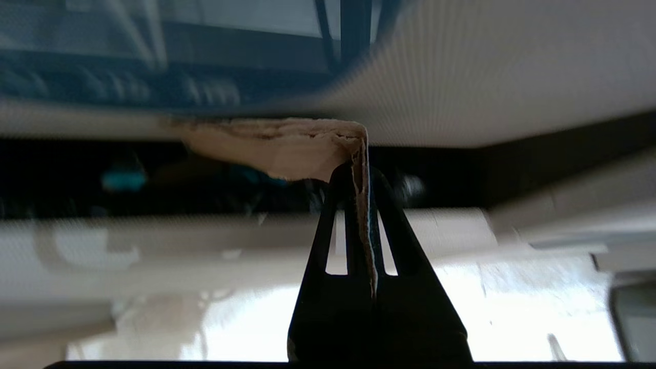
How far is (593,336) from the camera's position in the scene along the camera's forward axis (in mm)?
818

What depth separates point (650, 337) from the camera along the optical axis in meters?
0.760

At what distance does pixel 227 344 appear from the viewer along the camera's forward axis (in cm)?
63.2
